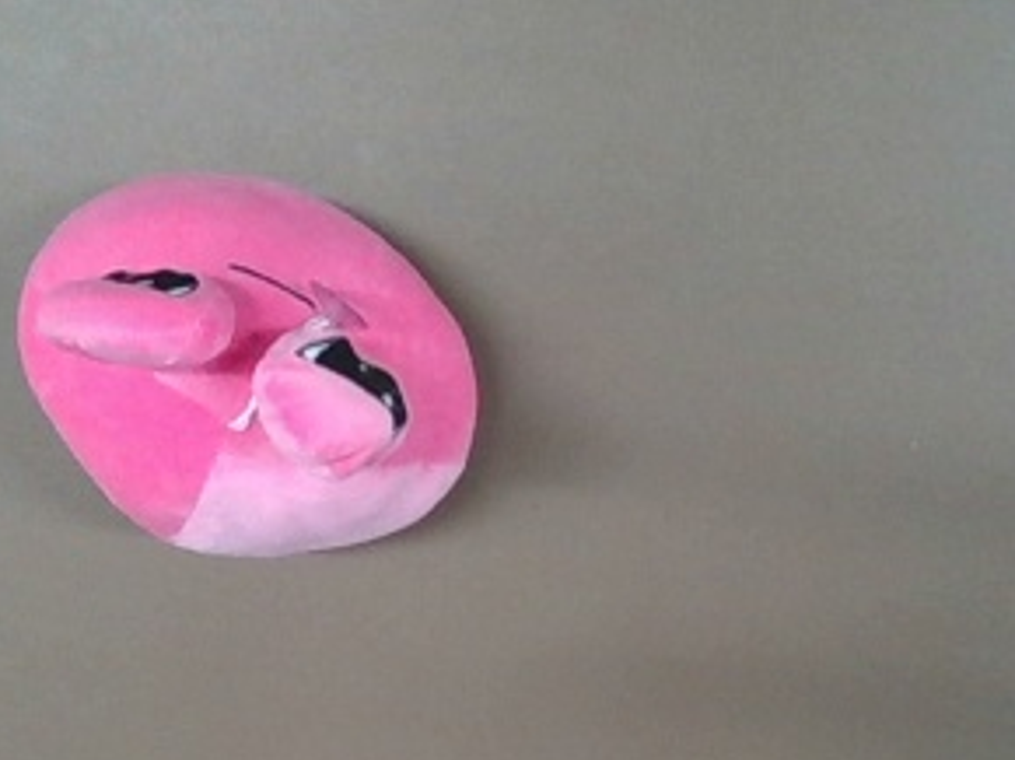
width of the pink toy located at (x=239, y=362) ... 17.2 cm
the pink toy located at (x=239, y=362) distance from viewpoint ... 45.9 cm
